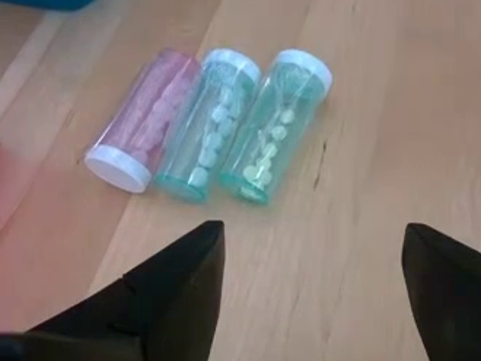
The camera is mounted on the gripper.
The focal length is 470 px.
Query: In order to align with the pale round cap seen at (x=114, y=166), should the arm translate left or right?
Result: left
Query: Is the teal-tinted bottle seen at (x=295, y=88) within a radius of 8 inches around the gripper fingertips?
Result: yes
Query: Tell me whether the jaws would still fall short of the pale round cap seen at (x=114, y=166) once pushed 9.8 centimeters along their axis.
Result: no
